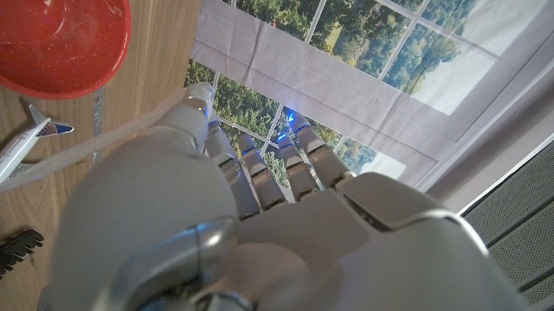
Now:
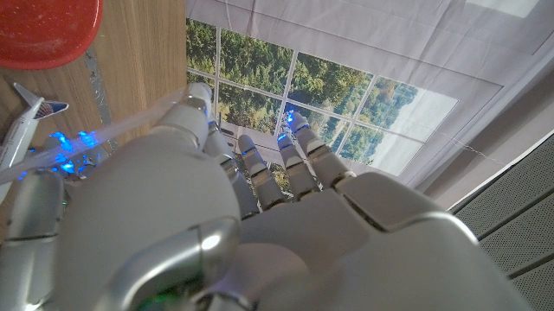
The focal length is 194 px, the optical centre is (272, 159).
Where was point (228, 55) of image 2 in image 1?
[222, 96]
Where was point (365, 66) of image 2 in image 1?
[337, 127]
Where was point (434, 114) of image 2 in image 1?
[388, 174]
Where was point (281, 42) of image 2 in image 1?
[270, 95]
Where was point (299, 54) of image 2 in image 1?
[284, 107]
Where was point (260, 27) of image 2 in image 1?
[254, 80]
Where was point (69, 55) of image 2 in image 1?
[88, 89]
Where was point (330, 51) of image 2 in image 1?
[309, 110]
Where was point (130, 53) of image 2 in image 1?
[134, 84]
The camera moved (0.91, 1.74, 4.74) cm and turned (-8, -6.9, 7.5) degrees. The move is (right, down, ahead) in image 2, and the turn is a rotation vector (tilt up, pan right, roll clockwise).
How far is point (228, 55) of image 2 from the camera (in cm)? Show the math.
Match in image 1: (222, 96)
Lens distortion: small, but non-square pixels can throw off triangulation
Depth ≈ 50.2 cm
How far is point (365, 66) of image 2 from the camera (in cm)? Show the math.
Match in image 1: (337, 127)
Lens distortion: small, but non-square pixels can throw off triangulation
Depth ≈ 45.0 cm
